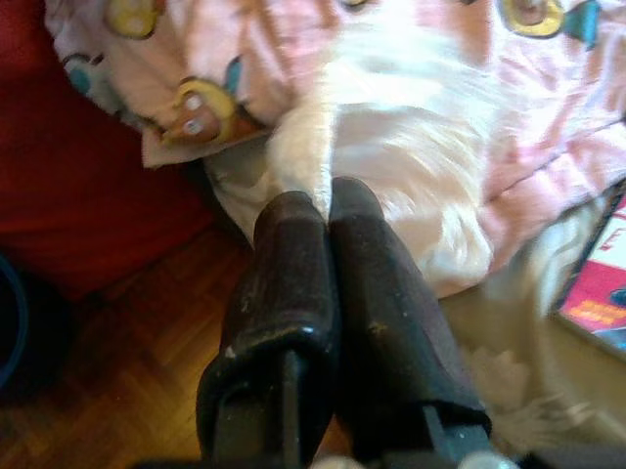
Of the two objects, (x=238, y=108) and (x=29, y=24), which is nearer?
(x=238, y=108)

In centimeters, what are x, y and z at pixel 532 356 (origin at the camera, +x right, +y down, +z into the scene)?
(16.3, 9.2, 28.9)

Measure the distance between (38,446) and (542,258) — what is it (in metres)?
0.958

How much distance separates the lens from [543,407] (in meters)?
0.294

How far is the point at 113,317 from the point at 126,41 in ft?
2.114

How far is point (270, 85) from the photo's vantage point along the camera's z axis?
0.317 metres

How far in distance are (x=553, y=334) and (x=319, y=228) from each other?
0.932 feet

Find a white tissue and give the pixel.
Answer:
(391, 117)

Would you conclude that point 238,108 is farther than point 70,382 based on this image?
No

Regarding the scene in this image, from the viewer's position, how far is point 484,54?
0.324 metres

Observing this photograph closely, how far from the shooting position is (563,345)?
27.9 cm

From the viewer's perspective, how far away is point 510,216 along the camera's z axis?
11.20 inches

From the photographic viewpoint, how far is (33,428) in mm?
799

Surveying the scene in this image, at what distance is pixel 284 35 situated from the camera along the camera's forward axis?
31.7 cm

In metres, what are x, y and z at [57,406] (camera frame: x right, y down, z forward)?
(-0.513, 0.358, 0.803)

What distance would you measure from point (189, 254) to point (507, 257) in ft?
2.276

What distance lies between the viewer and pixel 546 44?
333 mm

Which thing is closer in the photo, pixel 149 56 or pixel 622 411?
pixel 622 411
